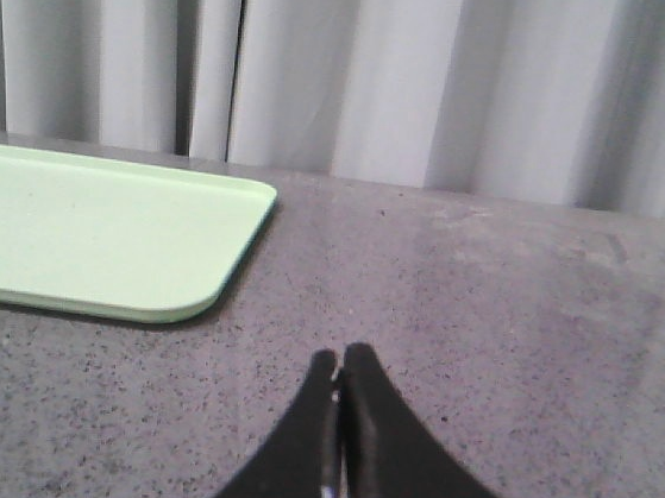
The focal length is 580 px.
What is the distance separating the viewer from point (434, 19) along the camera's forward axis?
599 millimetres

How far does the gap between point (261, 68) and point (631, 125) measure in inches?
16.21

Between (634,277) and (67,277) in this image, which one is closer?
(67,277)

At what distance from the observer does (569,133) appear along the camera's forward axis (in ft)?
2.091

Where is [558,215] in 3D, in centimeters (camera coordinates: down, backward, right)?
(-3.6, -62.8, 24.2)

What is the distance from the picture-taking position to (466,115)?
2.117 feet

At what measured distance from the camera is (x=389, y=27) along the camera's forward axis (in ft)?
1.998

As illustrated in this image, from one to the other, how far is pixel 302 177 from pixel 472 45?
0.229 m

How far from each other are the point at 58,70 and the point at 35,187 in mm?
227

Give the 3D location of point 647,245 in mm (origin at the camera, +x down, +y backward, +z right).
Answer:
(-4, -563, 302)

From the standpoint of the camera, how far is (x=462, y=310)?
38.7cm

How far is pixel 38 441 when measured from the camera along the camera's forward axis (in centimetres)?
23.8

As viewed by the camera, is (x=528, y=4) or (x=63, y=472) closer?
(x=63, y=472)

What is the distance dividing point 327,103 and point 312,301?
341 millimetres

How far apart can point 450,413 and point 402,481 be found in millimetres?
225

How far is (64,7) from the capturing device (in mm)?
644

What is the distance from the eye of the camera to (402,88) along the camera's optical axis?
0.634 metres

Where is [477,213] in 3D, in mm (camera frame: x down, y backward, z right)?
(-37, -603, 150)

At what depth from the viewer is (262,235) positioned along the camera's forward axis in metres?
0.472

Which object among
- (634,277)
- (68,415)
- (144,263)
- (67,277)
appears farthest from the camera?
(634,277)

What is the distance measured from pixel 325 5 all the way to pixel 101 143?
1.003 ft

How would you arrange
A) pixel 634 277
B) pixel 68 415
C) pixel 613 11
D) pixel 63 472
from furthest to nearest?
pixel 613 11
pixel 634 277
pixel 68 415
pixel 63 472
